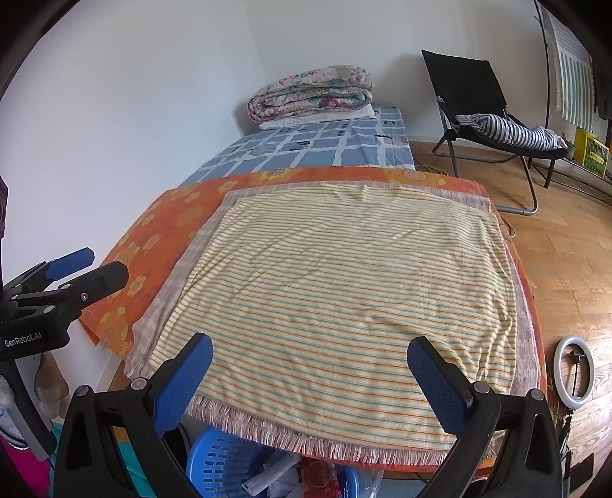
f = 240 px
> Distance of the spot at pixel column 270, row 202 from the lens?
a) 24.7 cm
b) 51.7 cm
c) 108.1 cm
b)
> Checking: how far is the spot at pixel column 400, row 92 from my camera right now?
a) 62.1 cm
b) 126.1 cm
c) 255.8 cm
b)
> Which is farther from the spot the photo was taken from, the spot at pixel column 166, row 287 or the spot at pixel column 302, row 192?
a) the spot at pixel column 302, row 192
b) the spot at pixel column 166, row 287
a)
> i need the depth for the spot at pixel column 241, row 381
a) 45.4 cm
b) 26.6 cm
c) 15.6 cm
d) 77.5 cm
b)
